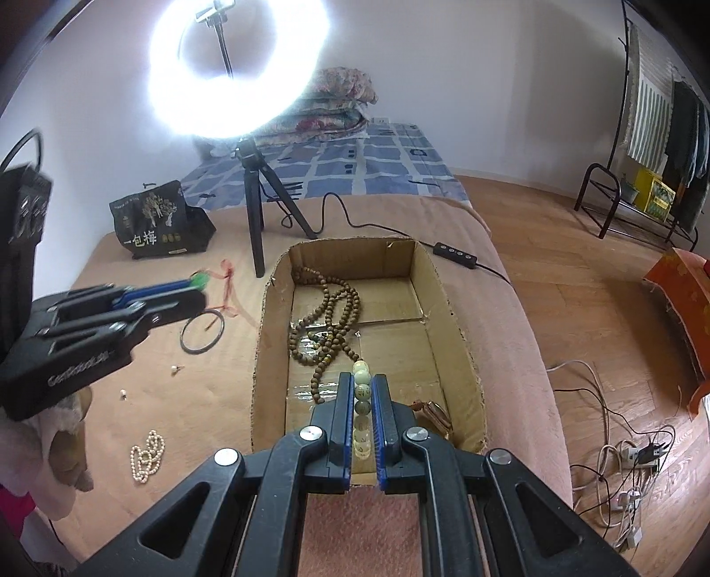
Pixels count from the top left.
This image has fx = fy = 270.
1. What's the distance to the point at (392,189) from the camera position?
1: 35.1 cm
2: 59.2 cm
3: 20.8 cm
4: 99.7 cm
2: 59.2 cm
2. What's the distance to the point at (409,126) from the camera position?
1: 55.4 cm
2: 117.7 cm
2: 117.7 cm
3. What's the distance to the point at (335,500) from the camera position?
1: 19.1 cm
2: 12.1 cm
1: 19.1 cm
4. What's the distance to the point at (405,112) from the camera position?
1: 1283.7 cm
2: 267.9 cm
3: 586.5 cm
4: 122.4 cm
4: 122.4 cm
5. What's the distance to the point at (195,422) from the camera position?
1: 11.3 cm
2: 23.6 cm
2: 23.6 cm
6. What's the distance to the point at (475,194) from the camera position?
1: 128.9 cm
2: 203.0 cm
1: 128.9 cm
